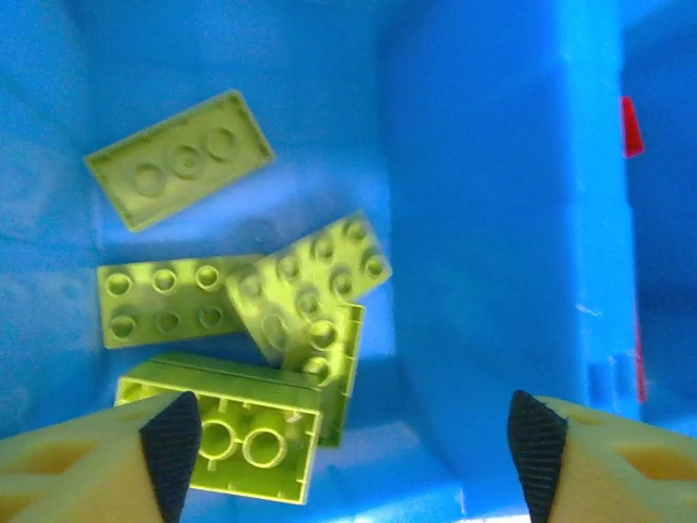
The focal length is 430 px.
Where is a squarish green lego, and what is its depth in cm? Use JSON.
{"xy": [328, 356], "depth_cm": 16.8}
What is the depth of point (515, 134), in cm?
11.9
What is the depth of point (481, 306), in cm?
14.2
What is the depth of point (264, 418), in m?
0.135
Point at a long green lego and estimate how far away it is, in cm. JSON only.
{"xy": [160, 169], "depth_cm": 16.2}
